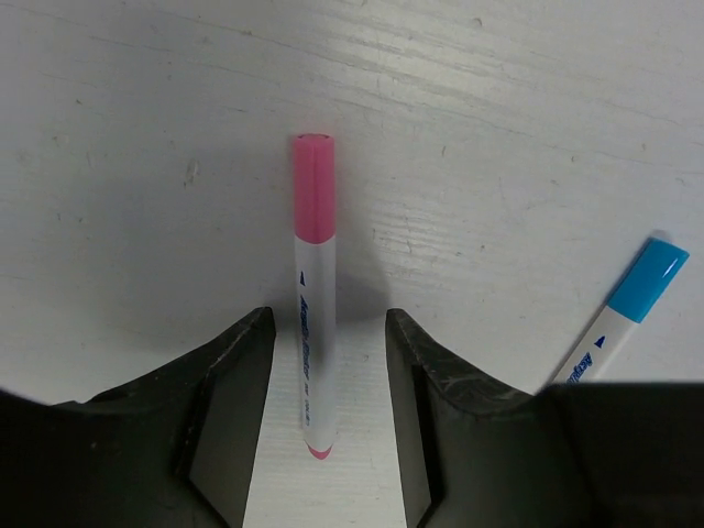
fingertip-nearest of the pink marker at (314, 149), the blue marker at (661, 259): the pink marker
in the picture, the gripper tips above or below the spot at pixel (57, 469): above
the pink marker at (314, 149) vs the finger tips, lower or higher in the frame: higher
